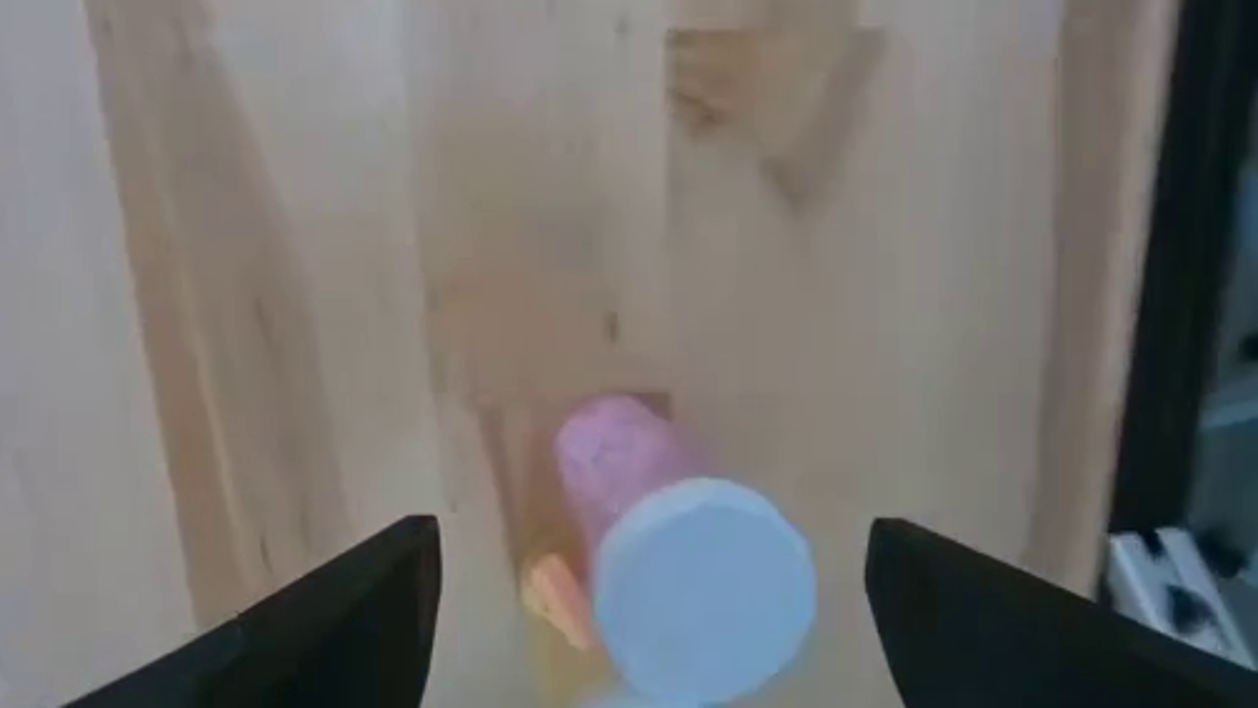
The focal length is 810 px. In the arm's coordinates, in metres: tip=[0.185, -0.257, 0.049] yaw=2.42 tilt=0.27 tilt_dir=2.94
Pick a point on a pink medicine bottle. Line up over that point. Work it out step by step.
Pink medicine bottle: at (651, 541)
Spot straight below the gripper: (659, 551)
Error right in the image ~ -0.006 m
Error up in the image ~ 0.008 m
Image right, in the arm's axes = (cos(yaw), sin(yaw)) = (cos(2.42), sin(2.42)) = (-0.751, 0.661)
Image up, in the arm's axes = (-sin(yaw), cos(yaw)) = (-0.661, -0.751)
Move = error right * image right + error up * image up = -0.006 * (-0.751, 0.661) + 0.008 * (-0.661, -0.751) = (-0.001, -0.010) m
Goal = tip + move = (0.185, -0.257) + (-0.001, -0.010) = (0.184, -0.267) m
Length of the move = sqrt((-0.001)**2 + (-0.010)**2) = 0.010 m
Lined up before moving (within 0.02 m)? 0.010 < 0.02, so yes
